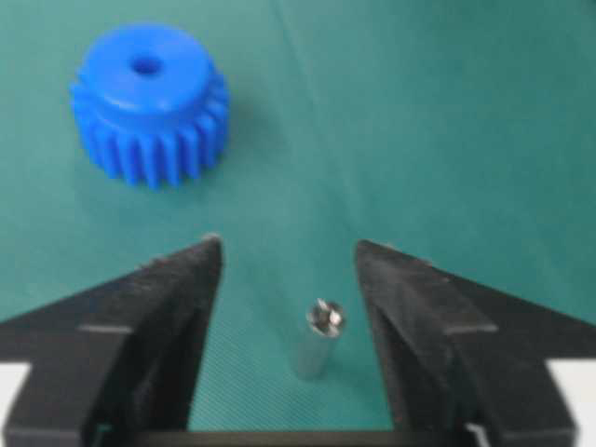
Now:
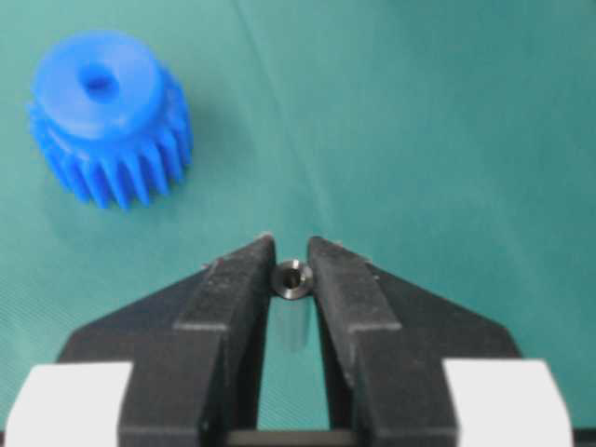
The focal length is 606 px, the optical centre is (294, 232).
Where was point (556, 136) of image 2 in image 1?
[586, 154]
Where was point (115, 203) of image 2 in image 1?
[145, 181]
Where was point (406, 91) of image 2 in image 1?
[439, 99]
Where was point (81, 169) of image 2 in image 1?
[118, 143]
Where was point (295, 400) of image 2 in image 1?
[316, 393]
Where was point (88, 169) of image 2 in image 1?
[125, 145]
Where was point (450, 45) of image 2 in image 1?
[484, 59]
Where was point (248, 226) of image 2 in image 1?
[276, 216]
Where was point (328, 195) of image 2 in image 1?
[358, 191]
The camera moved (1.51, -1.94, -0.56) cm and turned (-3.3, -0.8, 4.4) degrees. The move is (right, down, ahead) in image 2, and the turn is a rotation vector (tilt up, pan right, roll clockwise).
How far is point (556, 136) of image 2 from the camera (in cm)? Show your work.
Match in image 1: (586, 154)
Lens distortion: small
Corrected for the turn = (586, 154) rotated by (3.3, 0.8, -4.4) degrees = (591, 95)
Parallax in y = 95 − 136 = -41 px
Pixels from centre = 95 − 232 = -137 px
Depth = (focal length × move down − pixels from centre × move ahead) ÷ parallax = (606 × (-1.94) − (-137) × (-0.56)) ÷ (-41) = (-1175.64 − 76.72) ÷ (-41) = -1252.36 ÷ (-41) = 30.5 cm
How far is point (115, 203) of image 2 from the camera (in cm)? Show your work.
Match in image 1: (145, 181)
Lens distortion: small
Corrected for the turn = (145, 181) rotated by (3.3, 0.8, -4.4) degrees = (148, 157)
Parallax in y = 157 − 203 = -46 px
Pixels from centre = 157 − 232 = -75 px
Depth = (focal length × move down − pixels from centre × move ahead) ÷ parallax = (606 × (-1.94) − (-75) × (-0.56)) ÷ (-46) = (-1175.64 − 42) ÷ (-46) = -1217.64 ÷ (-46) = 26.5 cm
